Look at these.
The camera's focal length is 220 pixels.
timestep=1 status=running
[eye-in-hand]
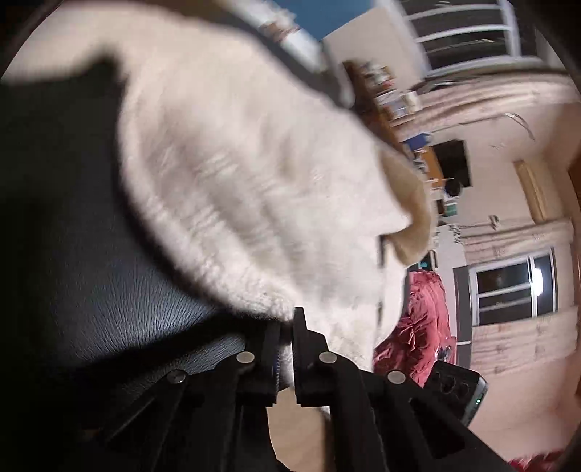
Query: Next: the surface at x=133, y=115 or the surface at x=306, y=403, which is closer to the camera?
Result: the surface at x=306, y=403
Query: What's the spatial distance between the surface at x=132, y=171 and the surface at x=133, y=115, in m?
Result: 0.037 meters
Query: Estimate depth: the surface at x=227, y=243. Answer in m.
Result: 0.124 meters
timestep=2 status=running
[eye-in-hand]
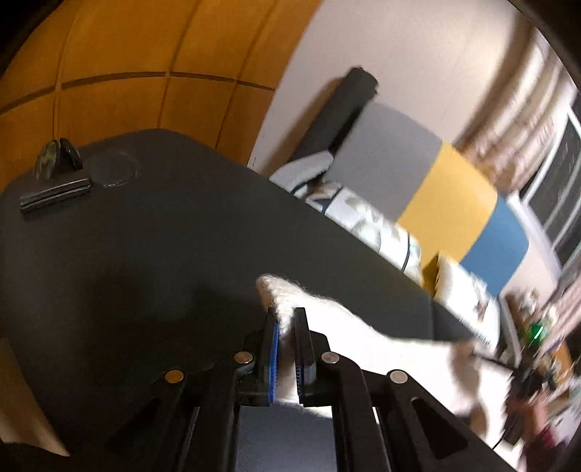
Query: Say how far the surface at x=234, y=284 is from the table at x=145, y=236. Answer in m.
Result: 0.138 meters
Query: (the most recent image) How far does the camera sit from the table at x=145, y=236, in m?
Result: 0.256 meters
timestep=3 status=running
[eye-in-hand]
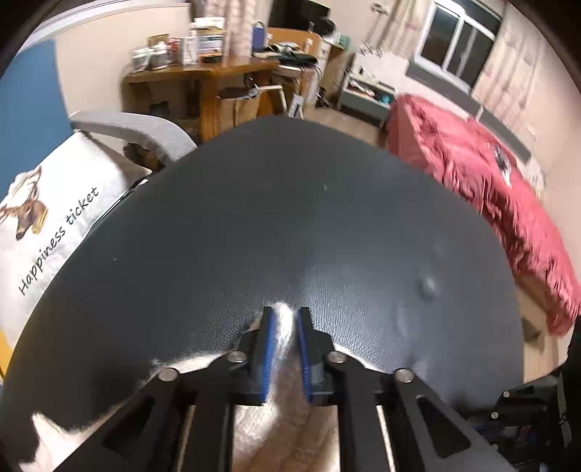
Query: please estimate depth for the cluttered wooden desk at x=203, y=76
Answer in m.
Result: 0.526 meters
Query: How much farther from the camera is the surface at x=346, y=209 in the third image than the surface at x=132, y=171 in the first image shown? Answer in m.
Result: 0.137 meters
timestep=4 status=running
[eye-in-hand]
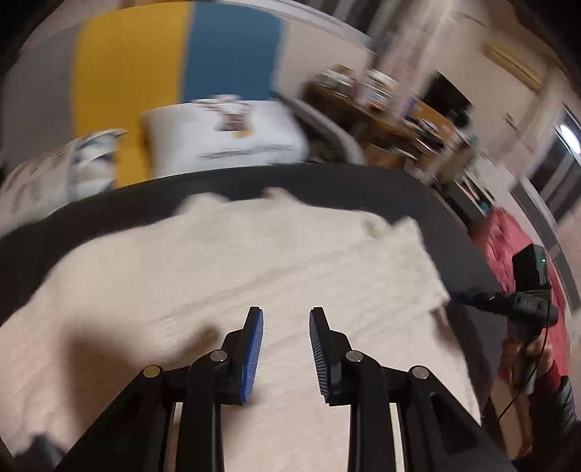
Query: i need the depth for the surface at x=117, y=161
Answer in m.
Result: 0.512 meters
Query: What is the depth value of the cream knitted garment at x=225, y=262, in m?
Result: 0.209 meters
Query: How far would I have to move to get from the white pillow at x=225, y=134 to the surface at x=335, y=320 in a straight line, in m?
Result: 0.573 meters
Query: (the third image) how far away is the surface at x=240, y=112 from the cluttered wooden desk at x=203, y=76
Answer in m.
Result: 0.278 meters
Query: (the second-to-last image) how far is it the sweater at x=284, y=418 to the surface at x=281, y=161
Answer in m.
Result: 0.259 meters
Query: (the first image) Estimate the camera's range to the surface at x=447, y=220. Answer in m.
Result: 2.334 meters
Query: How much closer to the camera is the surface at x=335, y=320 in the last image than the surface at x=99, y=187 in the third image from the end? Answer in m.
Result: 0.071 meters
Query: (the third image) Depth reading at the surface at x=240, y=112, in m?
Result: 0.792 meters
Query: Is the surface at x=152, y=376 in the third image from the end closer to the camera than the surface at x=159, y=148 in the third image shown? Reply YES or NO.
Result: YES
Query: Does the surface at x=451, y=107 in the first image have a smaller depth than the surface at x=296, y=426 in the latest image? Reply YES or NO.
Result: NO
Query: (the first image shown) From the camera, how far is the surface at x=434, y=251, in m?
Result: 2.316 meters
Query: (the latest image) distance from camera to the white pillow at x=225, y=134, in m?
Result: 0.553 meters
